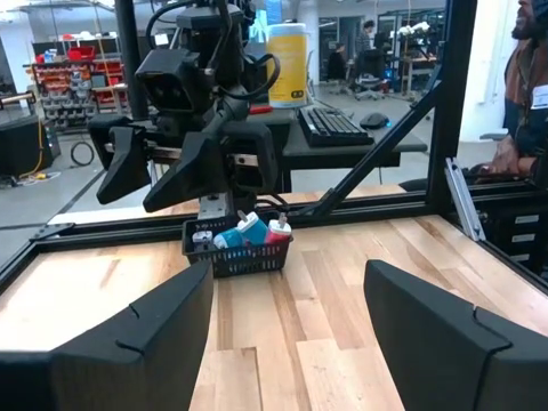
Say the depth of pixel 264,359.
approximately 0.383 meters
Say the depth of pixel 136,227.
approximately 0.672 meters
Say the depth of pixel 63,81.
approximately 4.408 meters
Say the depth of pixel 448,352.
approximately 0.069 meters
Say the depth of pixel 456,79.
approximately 0.602 meters
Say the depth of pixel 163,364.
approximately 0.064 meters
